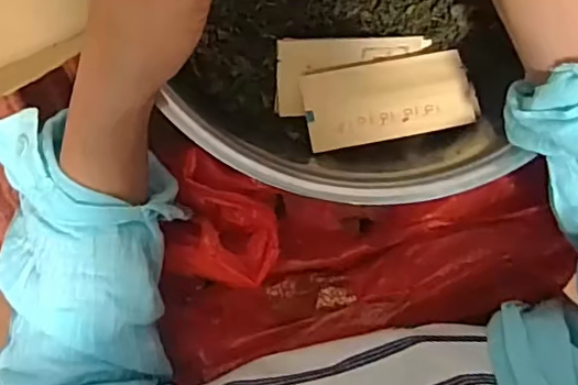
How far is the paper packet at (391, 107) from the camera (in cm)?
41.2
